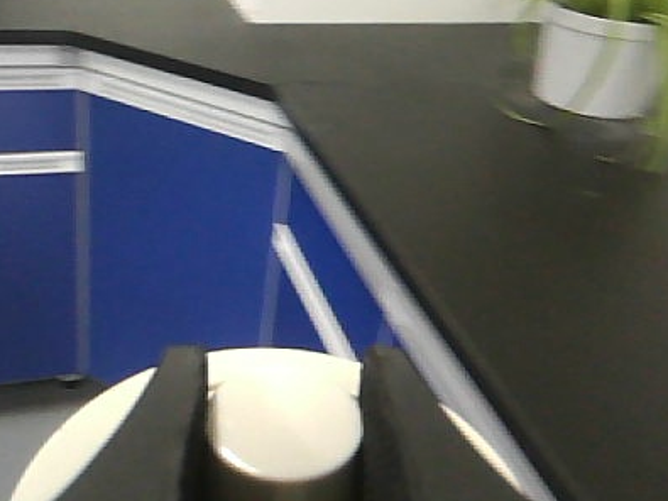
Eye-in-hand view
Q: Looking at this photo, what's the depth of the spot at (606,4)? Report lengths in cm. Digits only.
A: 105.6
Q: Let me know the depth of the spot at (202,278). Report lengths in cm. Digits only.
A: 130.0
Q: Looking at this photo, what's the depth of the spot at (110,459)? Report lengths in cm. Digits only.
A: 8.7
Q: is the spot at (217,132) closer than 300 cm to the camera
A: Yes.
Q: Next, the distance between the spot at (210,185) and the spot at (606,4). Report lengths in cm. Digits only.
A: 58.1
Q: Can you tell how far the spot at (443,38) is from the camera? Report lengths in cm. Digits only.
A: 134.0
